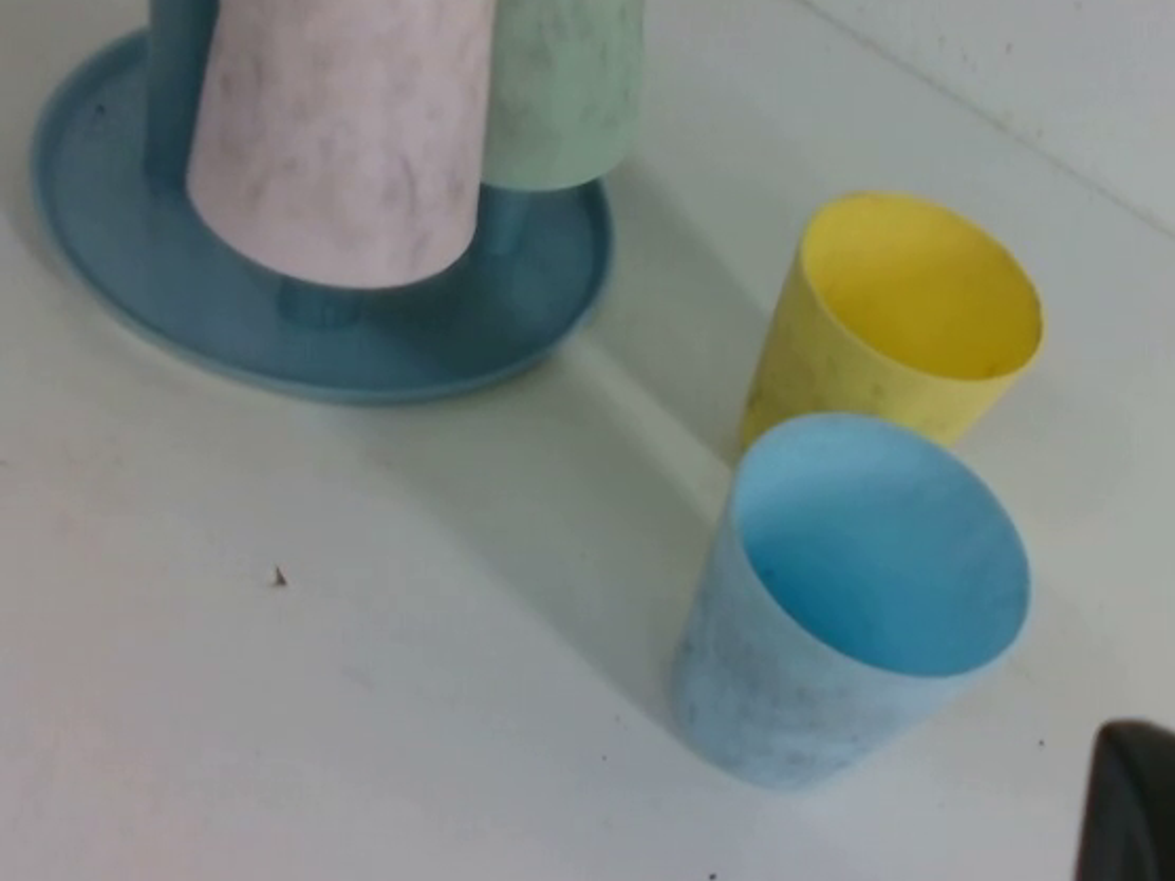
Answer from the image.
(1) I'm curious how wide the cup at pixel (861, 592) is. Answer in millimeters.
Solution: 70 mm
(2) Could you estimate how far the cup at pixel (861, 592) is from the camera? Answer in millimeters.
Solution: 354 mm
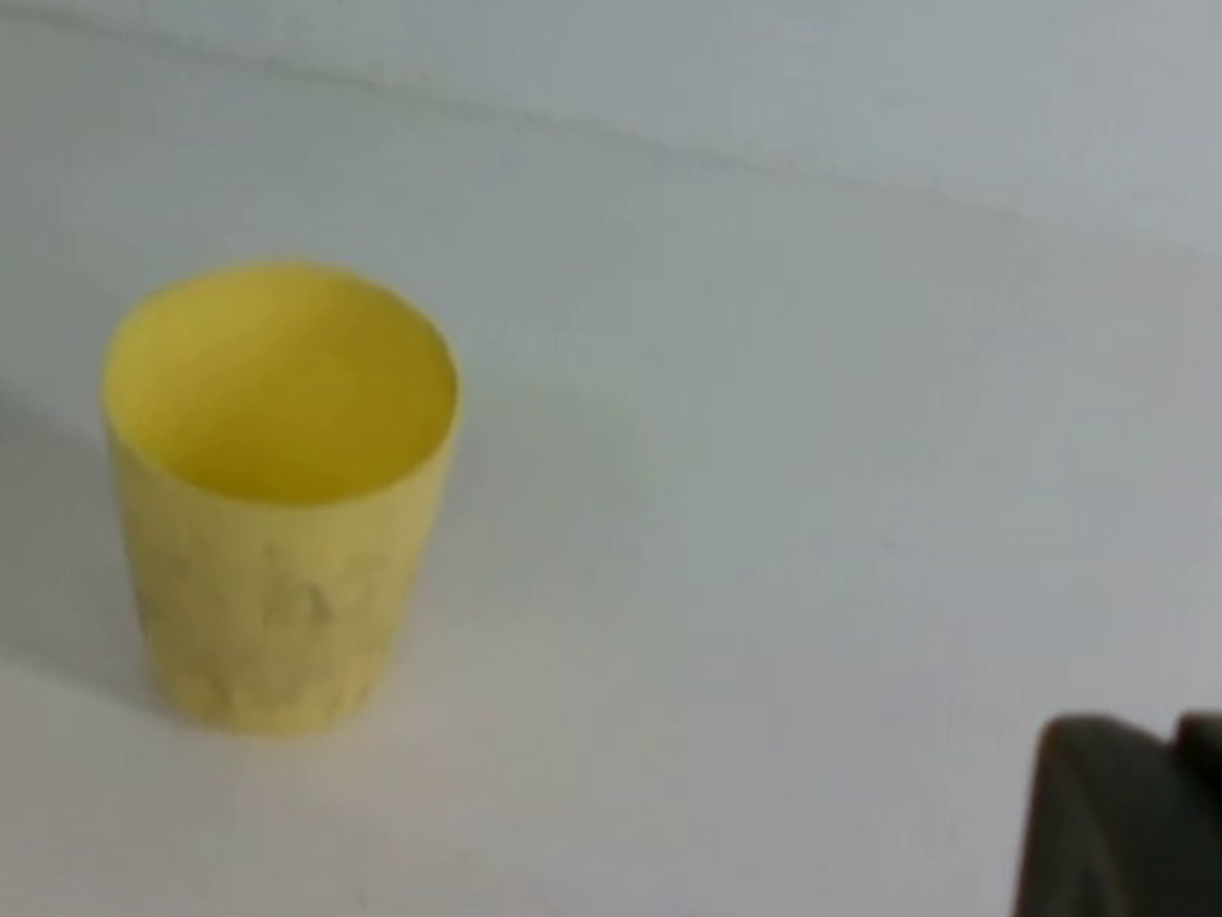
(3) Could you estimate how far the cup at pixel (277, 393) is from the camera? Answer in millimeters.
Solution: 414 mm
